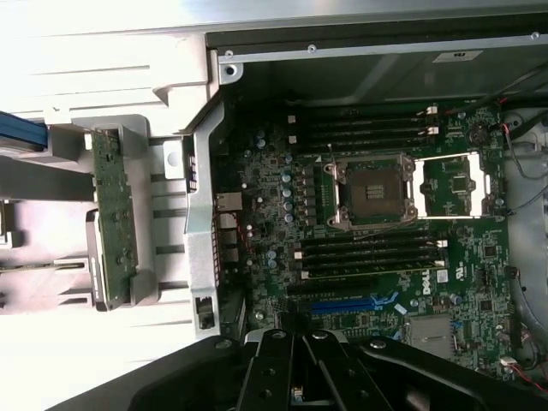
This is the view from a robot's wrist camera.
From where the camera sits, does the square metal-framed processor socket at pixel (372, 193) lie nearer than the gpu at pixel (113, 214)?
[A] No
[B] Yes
A
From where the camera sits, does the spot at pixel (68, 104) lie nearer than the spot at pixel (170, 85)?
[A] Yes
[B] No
B
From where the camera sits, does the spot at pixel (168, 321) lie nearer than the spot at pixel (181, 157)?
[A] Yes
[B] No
B
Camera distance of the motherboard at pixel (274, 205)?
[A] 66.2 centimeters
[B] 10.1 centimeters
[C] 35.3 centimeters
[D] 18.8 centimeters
C
